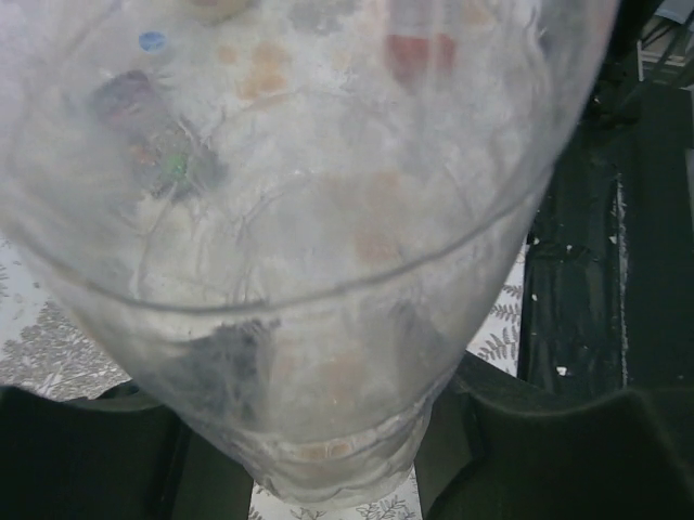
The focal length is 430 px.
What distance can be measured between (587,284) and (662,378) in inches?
2.97

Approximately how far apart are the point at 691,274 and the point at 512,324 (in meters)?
0.14

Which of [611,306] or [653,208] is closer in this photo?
[611,306]

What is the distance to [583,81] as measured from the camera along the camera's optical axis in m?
0.37

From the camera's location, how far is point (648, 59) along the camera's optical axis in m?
0.39

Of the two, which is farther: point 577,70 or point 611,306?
point 577,70

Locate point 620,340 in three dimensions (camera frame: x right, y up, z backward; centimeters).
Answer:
(19.5, -5.3, -29.0)

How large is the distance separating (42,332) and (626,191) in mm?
447

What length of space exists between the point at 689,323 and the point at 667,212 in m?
0.09

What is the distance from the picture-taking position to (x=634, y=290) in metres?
0.30

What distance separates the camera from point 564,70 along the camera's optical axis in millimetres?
371

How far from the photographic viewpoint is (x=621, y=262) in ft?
1.02

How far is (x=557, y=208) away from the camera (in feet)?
1.08

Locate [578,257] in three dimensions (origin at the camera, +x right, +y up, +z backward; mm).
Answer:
(179, 5, -315)

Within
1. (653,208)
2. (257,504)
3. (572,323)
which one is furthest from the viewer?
(653,208)

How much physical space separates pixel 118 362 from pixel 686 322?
391 millimetres

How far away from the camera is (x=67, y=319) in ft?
0.96

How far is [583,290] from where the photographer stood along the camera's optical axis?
0.30 metres

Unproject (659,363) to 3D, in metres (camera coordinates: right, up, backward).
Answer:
(0.217, -0.067, -0.283)

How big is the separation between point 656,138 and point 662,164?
0.086 feet

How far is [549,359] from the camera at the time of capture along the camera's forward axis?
0.29m

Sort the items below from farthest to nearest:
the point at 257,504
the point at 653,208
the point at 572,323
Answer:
1. the point at 653,208
2. the point at 572,323
3. the point at 257,504

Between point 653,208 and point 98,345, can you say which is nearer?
point 98,345
